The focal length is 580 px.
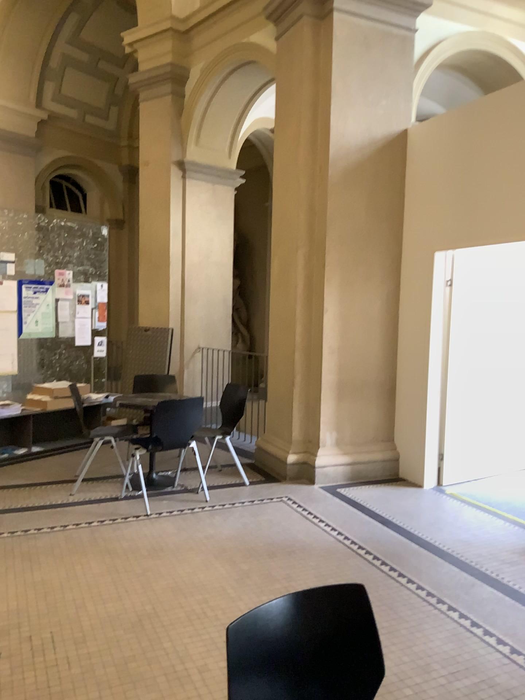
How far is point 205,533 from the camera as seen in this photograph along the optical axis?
12.4 ft

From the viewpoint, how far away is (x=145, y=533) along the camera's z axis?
375cm

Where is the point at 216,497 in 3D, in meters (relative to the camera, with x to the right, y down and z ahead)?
(-0.37, 1.16, 4.50)

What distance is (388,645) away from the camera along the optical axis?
2570 millimetres

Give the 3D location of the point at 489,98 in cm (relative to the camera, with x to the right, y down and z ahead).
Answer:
(167, -184, 428)

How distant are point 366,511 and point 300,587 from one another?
1.29m

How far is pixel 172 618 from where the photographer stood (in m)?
2.75

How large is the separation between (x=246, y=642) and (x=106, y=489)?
3.52 metres

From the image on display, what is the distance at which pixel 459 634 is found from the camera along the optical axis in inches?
105

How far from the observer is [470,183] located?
4.45 m

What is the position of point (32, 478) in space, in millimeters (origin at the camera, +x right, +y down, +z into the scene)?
(-1875, 1061, 4719)

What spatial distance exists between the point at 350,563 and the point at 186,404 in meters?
1.59

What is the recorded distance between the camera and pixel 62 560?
3326mm

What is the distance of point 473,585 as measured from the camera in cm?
316

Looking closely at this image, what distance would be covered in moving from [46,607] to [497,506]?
314 cm

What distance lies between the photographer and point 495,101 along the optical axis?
4223 millimetres
